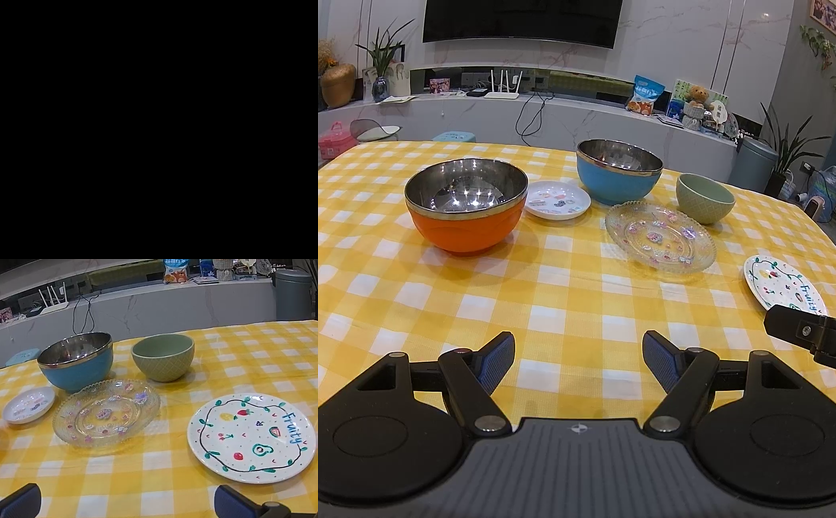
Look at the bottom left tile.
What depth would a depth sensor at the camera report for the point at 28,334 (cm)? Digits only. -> 164.9
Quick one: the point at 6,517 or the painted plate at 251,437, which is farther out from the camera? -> painted plate at 251,437
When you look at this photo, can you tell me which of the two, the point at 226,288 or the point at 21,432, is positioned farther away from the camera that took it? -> point at 226,288
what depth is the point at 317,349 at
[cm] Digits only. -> 45.5
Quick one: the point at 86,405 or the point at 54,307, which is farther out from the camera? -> point at 54,307
